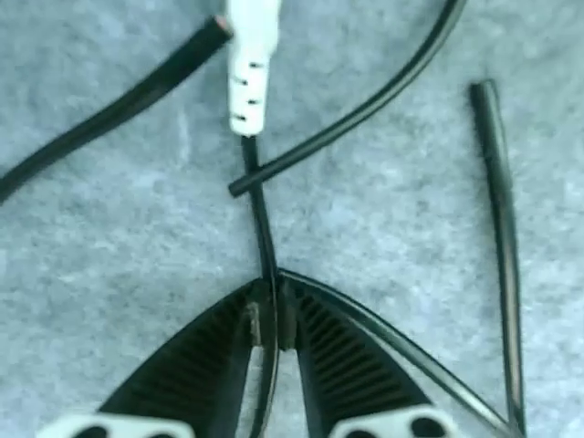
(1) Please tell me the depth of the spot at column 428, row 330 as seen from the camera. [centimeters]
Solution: That's 12 centimeters.
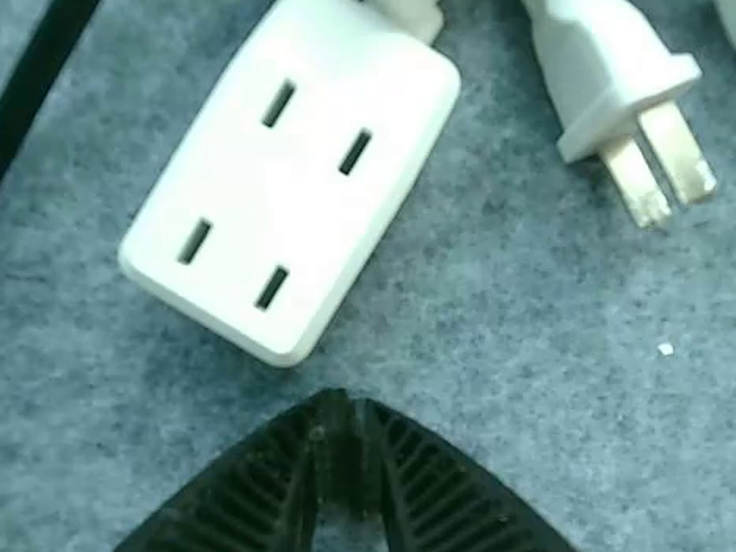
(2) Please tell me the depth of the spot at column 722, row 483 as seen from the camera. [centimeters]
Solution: That's 12 centimeters.
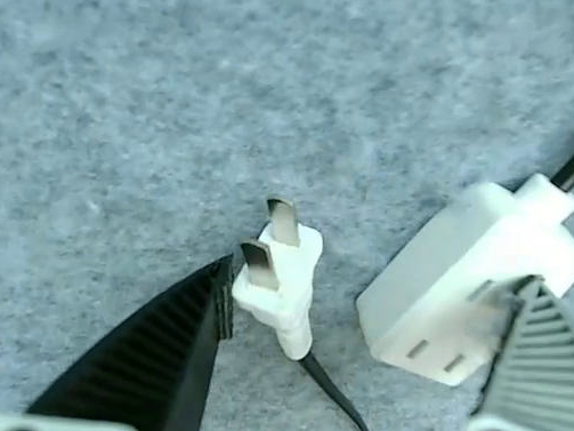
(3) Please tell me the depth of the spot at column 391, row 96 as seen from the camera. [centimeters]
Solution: That's 8 centimeters.
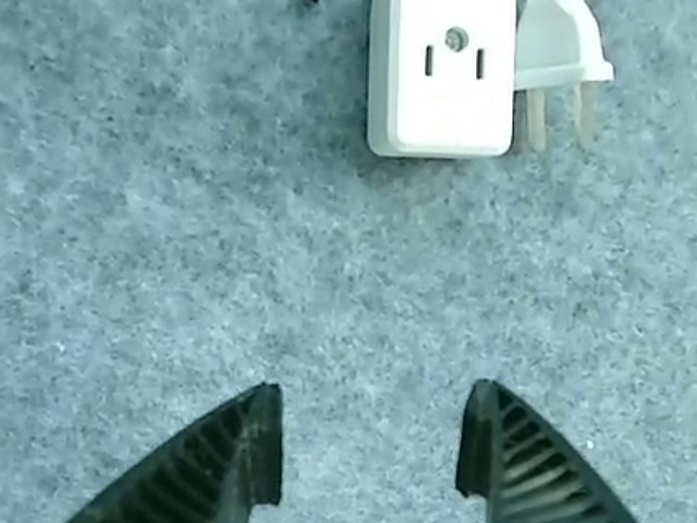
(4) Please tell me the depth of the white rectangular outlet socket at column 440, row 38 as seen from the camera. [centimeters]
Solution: That's 16 centimeters.
